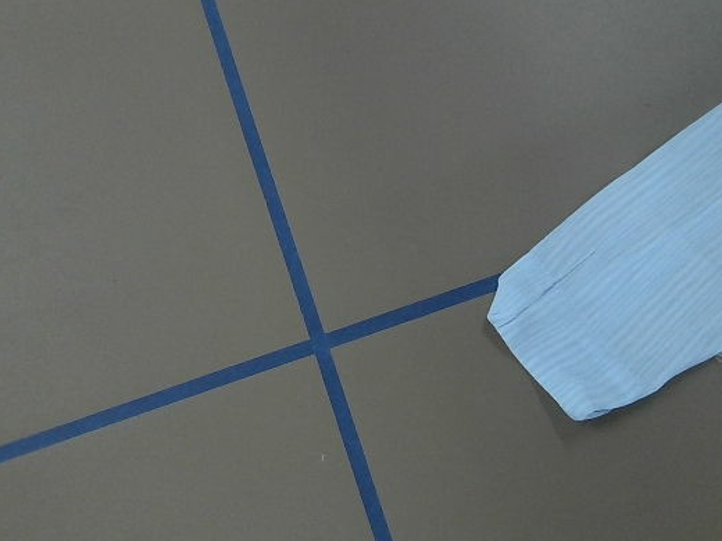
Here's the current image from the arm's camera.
How far does the spot at pixel (43, 58) lie from the point of view of this shot? 18.4 inches
Estimate the distance from the camera to the spot at pixel (258, 315). 16.5 inches
Is it more than 40 inches from the camera to the spot at pixel (301, 169)? Yes or no? no
Estimate how far from the lens the spot at pixel (350, 409) is. 15.8 inches
Can you measure the spot at pixel (52, 461) to the spot at pixel (115, 490)? 1.8 inches
